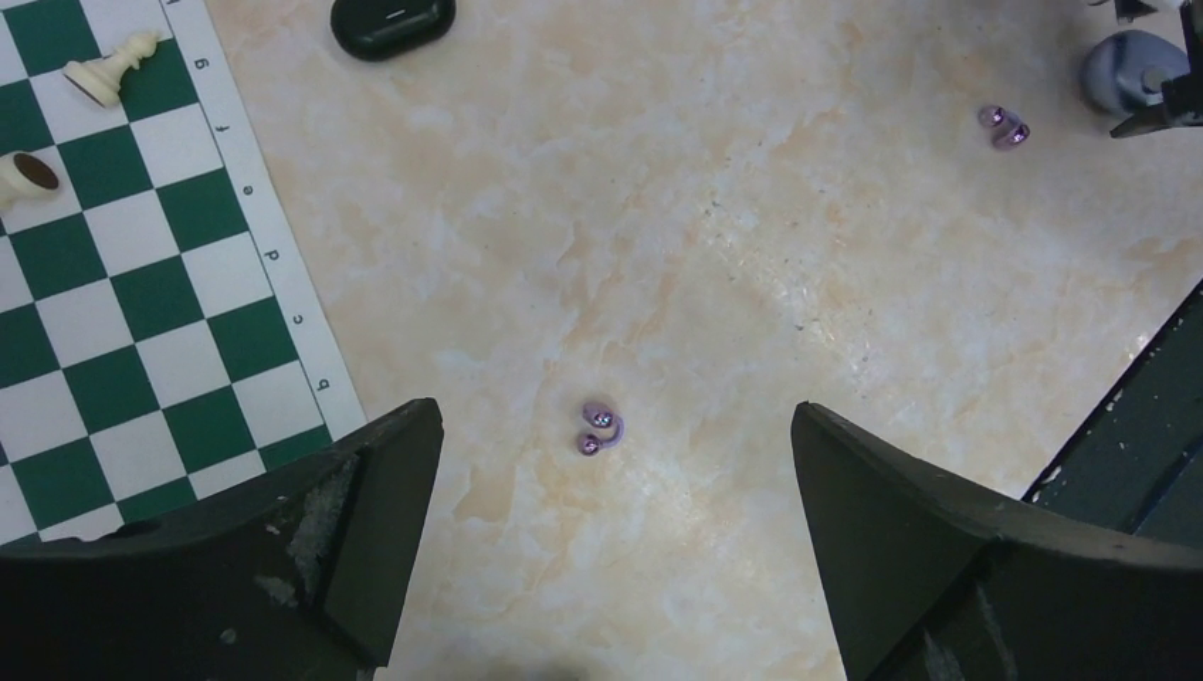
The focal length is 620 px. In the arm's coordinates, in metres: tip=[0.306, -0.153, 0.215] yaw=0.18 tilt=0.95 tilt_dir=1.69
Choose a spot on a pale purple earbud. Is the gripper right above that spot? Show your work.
Pale purple earbud: pixel (600, 420)
Going straight down, the gripper lands at: (581, 403)
Error right in the image ≈ 0.010 m
Error up in the image ≈ -0.010 m
Image right, in the arm's axes = (cos(yaw), sin(yaw)) = (cos(0.18), sin(0.18)) = (0.984, 0.179)
Image up, in the arm's axes = (-sin(yaw), cos(yaw)) = (-0.179, 0.984)
Move = error right · image right + error up · image up = 0.010 · (0.984, 0.179) + (-0.010) · (-0.179, 0.984) = (0.012, -0.008) m
New position = tip + move = (0.306, -0.153) + (0.012, -0.008) = (0.318, -0.161) m
Distance to move = √(0.012² + (-0.008)²) = 0.014 m
Lined up (within 0.02 m)? 0.014 < 0.02, so yes
